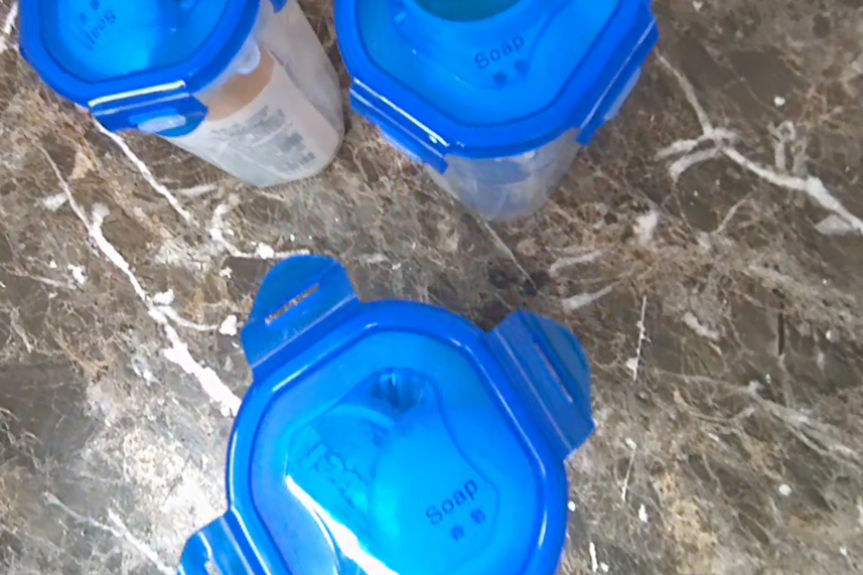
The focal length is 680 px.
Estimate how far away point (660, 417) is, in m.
0.29
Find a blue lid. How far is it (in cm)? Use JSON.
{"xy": [409, 428], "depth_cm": 17.4}
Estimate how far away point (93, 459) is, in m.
0.35
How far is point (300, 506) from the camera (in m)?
0.17
